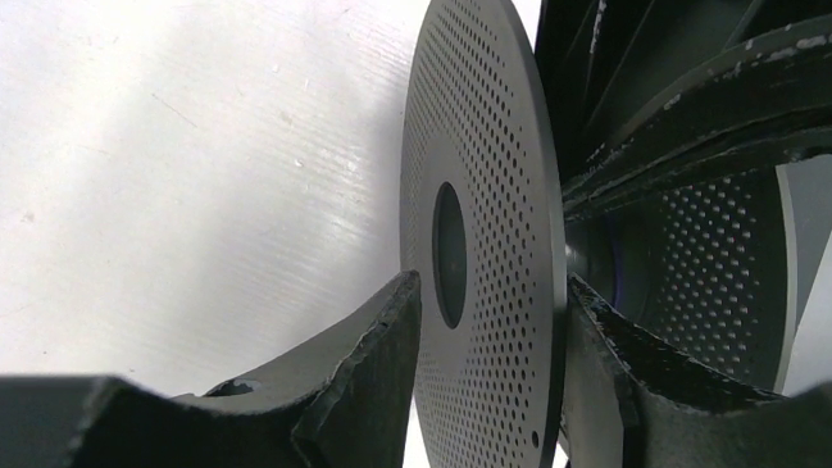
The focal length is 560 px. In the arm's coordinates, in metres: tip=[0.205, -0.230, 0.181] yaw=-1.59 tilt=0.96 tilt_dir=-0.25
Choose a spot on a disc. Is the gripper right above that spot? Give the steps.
Disc: pixel (480, 210)
Where the gripper would land: (491, 286)
Error right in the image ≈ -0.004 m
Error up in the image ≈ 0.020 m
Image right, in the arm's axes = (cos(yaw), sin(yaw)) = (cos(-1.59), sin(-1.59)) = (-0.019, -1.000)
Image up, in the arm's axes = (-sin(yaw), cos(yaw)) = (1.000, -0.019)
Move = error right * image right + error up * image up = -0.004 * (-0.019, -1.000) + 0.020 * (1.000, -0.019) = (0.020, 0.004) m
Goal = tip + move = (0.205, -0.230) + (0.020, 0.004) = (0.225, -0.226) m
Length of the move = sqrt(0.020^2 + 0.004^2) = 0.02040 m
Lined up (within 0.02 m)? 0.02040 >= 0.02, so no
